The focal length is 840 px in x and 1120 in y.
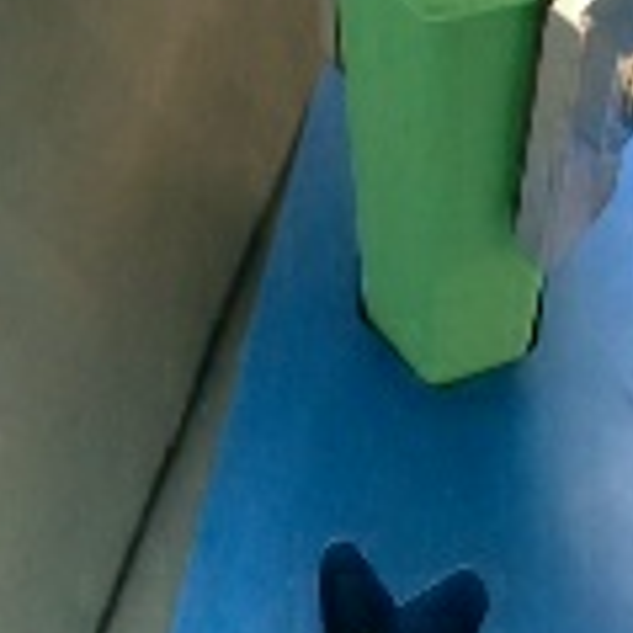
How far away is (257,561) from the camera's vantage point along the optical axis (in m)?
0.164

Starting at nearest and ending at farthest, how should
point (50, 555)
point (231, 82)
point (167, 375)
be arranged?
point (50, 555), point (167, 375), point (231, 82)

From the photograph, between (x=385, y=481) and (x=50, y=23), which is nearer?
(x=385, y=481)

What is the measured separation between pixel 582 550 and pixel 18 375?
13.4 centimetres

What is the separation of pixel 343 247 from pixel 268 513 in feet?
0.163

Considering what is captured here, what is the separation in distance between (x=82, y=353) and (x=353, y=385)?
79 mm

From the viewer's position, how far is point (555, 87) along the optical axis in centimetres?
11.0

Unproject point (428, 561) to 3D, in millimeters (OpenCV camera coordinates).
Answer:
(22, 35, 159)

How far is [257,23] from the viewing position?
262mm

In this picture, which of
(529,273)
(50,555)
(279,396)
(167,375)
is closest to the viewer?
(529,273)

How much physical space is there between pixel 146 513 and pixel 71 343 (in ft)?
0.126

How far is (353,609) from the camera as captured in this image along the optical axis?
18.4 cm

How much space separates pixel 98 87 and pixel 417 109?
131 millimetres

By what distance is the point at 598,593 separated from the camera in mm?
151

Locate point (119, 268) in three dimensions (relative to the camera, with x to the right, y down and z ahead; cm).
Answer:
(-5.1, -1.0, 22.6)

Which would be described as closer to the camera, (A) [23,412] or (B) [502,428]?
(B) [502,428]

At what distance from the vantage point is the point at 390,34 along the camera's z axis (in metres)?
0.118

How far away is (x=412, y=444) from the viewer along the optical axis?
0.169 metres

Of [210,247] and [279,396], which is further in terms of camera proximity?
[210,247]

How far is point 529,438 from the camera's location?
6.51 inches

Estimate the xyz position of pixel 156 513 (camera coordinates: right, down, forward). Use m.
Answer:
(-0.041, 0.039, 0.225)

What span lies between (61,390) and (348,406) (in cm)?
8.0

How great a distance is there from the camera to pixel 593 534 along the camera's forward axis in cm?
15.6
